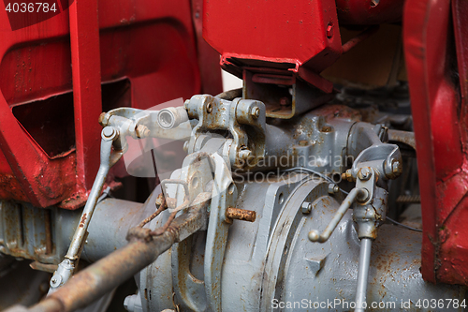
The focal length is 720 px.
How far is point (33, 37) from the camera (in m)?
1.559
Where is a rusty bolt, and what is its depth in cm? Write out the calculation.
Position in the image: (241, 215)
Opposite edges: (226, 212), (255, 216)
Apparent size = √((255 − 226)² + (216 − 212)²) = 29 px
Actual size ≈ 5.7 cm
Distance from the camera = focal length × actual size / apparent size = 720 × 5.7 / 29 = 141.5 cm
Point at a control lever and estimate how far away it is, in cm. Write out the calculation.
Position in the image: (339, 215)
Opposite edges: (314, 241), (364, 188)
Apparent size = √((364 − 314)² + (241 − 188)²) = 73 px
Actual size ≈ 13.3 cm
Distance from the camera = focal length × actual size / apparent size = 720 × 13.3 / 73 = 131.2 cm
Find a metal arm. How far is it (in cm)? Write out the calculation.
Position in the image: (88, 211)
Opposite edges: (49, 293), (116, 130)
Apparent size = √((116 − 49)² + (293 − 130)²) = 176 px
Actual size ≈ 34.9 cm
Distance from the camera = focal length × actual size / apparent size = 720 × 34.9 / 176 = 142.8 cm
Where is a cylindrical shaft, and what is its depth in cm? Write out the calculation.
Position in the image: (363, 274)
Opposite edges: (359, 311), (366, 238)
Apparent size = √((366 − 359)² + (311 − 238)²) = 73 px
Actual size ≈ 13.5 cm
Distance from the camera = focal length × actual size / apparent size = 720 × 13.5 / 73 = 133.2 cm
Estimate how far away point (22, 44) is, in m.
1.545
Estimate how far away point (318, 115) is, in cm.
166.3
